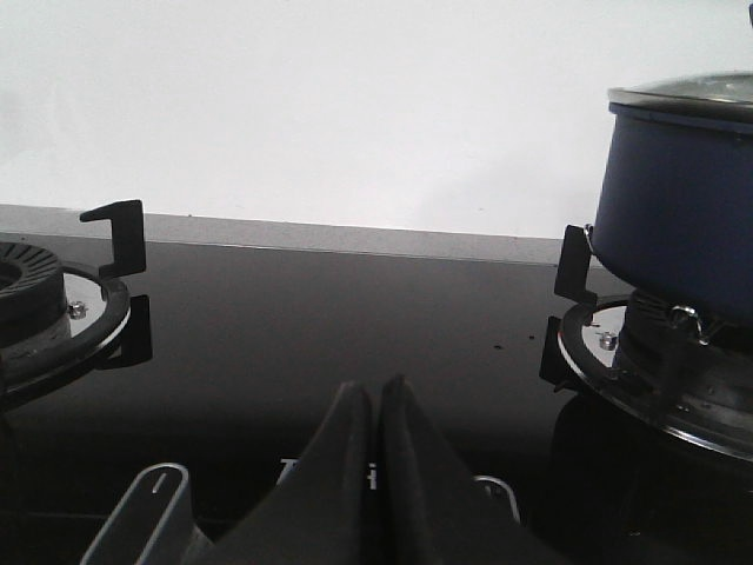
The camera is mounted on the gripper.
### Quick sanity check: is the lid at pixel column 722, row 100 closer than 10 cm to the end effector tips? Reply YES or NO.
NO.

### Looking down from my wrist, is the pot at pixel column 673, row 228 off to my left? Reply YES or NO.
NO.

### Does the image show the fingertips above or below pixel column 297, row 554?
Above.

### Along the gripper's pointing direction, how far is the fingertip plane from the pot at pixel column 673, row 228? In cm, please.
14.8 cm.

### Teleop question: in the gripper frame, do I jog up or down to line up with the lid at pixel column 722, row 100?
Up.

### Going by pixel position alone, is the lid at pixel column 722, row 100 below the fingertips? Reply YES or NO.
NO.

